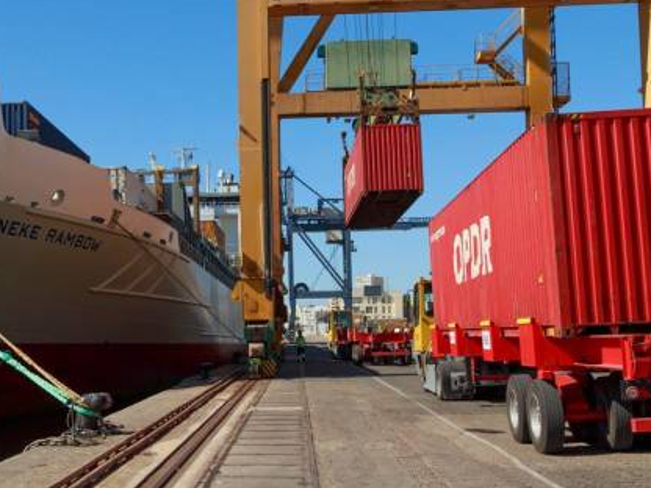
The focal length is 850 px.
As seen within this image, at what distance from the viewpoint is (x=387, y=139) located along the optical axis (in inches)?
986

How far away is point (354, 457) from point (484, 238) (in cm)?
498

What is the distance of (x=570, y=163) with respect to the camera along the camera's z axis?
10365 mm

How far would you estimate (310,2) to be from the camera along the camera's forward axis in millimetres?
23579

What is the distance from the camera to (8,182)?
15837mm

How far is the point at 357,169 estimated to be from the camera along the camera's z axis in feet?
86.0

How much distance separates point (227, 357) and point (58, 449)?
1374 inches

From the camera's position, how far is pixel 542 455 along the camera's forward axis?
10.5m

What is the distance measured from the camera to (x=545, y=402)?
410 inches

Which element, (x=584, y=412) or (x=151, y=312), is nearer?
(x=584, y=412)

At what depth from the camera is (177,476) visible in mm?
8810

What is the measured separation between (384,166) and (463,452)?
14.8 m

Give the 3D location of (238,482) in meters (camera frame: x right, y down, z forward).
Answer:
(-0.88, 2.41, 8.43)

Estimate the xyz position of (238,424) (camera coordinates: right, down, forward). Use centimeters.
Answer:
(-141, 294, 1359)

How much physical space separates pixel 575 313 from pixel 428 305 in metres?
12.0

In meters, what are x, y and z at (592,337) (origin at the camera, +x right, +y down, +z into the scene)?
(2.95, 1.06, 10.02)

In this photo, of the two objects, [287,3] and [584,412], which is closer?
[584,412]

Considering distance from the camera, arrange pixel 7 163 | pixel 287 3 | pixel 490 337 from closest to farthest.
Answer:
pixel 490 337 < pixel 7 163 < pixel 287 3

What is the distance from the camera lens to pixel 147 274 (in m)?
23.8

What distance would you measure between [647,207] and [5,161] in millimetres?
11202

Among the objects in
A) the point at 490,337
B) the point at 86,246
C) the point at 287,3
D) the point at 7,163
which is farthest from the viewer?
the point at 287,3

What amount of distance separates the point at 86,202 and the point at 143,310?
5905 millimetres

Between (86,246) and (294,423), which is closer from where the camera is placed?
(294,423)
